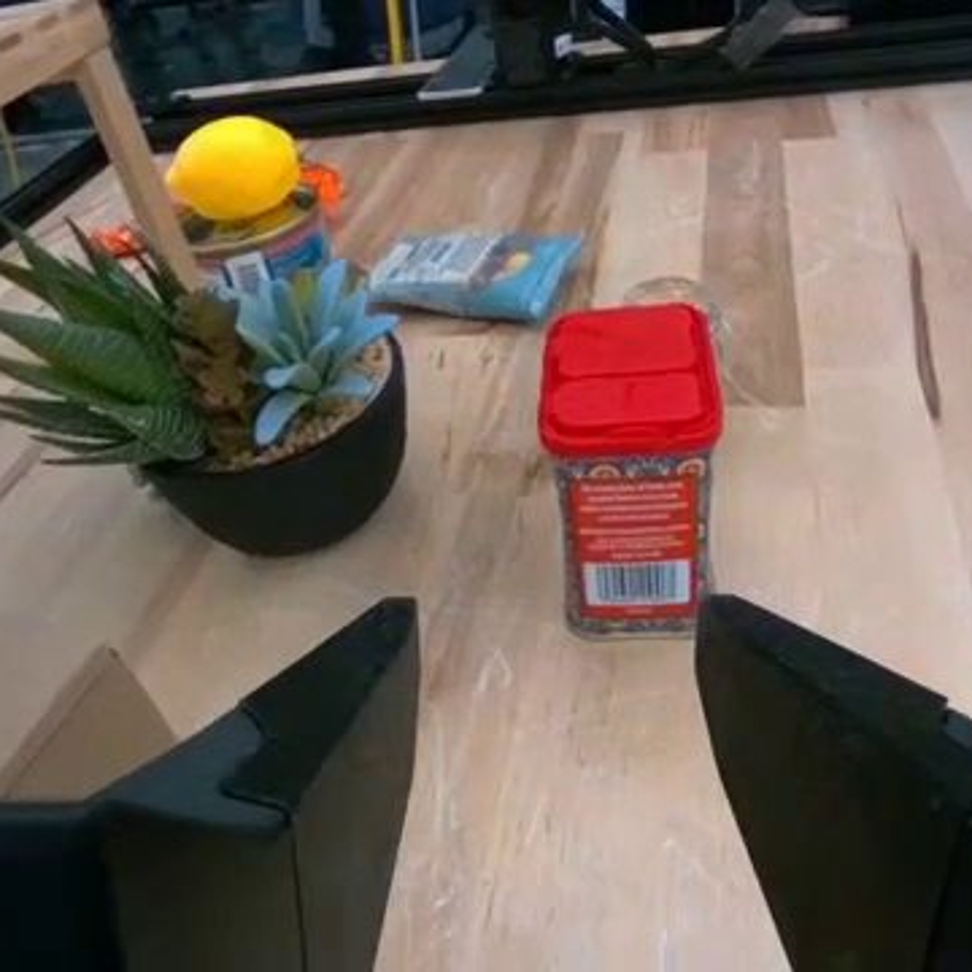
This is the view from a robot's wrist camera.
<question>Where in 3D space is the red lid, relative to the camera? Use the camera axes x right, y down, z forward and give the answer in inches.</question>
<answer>1.9, -1.4, 9.6</answer>
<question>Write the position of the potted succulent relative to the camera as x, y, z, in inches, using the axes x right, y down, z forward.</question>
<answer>-2.9, -1.3, 10.6</answer>
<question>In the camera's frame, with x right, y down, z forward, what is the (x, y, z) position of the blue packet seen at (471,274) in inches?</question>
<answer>0.2, -4.3, 17.1</answer>
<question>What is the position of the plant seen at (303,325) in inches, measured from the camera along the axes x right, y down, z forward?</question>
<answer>-1.9, -2.1, 10.7</answer>
